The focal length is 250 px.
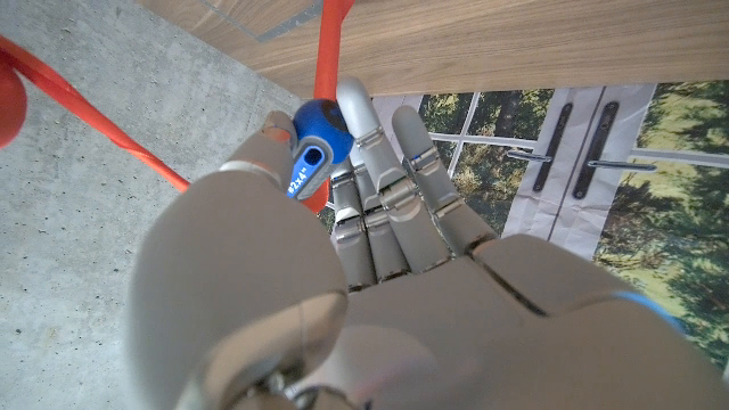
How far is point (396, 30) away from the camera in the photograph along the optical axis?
0.365 m

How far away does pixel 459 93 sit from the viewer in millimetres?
483

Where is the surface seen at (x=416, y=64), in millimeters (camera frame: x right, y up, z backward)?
(98, 230, -433)

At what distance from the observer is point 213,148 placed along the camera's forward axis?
2.396ft

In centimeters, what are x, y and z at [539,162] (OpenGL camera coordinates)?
(26.3, 6.5, -37.0)

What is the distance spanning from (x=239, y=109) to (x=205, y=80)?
0.103m

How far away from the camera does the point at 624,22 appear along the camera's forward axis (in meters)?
0.246

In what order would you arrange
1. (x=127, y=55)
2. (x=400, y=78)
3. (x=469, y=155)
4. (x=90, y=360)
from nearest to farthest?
1. (x=469, y=155)
2. (x=400, y=78)
3. (x=127, y=55)
4. (x=90, y=360)

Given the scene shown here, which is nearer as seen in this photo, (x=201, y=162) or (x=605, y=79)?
(x=605, y=79)

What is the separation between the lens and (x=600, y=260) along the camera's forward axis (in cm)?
30.5

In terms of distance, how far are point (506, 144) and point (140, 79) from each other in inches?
31.29

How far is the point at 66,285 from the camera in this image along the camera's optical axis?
59.6 cm

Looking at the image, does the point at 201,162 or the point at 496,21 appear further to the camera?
the point at 201,162

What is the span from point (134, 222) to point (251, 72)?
48.8 centimetres

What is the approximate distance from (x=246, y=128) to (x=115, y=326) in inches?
23.97

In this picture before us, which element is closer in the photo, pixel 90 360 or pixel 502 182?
pixel 502 182

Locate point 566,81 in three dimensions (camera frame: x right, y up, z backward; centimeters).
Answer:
(28.9, 16.6, -35.2)

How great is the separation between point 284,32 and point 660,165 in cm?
58.1

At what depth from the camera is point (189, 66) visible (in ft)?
2.134

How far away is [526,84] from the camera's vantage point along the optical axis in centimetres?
38.9

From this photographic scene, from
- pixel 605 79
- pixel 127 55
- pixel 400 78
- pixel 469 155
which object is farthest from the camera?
pixel 127 55

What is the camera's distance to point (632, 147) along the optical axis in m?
0.308

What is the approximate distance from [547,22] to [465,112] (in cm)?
19.6
